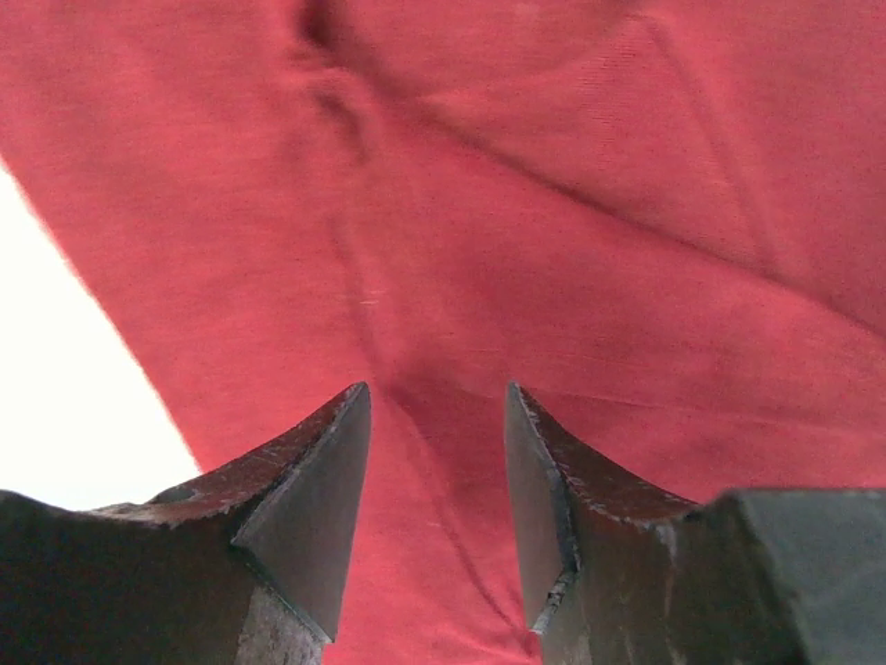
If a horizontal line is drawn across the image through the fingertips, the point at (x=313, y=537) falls below it.
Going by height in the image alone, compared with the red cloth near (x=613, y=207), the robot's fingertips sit lower.
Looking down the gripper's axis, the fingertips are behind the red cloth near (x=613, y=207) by 3.1 centimeters.
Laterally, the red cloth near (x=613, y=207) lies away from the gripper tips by 4.6 centimeters right.
